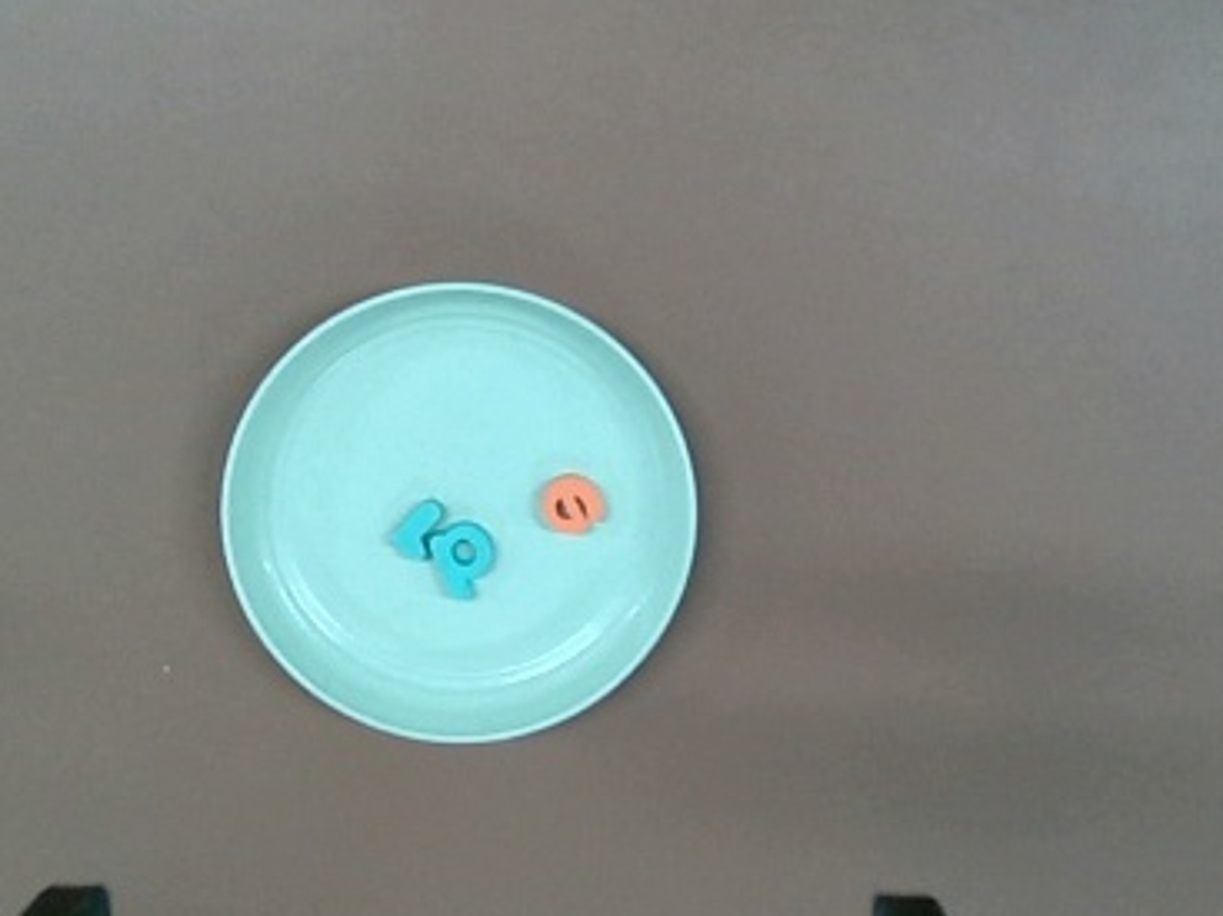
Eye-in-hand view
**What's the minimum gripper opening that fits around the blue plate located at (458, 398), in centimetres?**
Something like 19.7 cm.

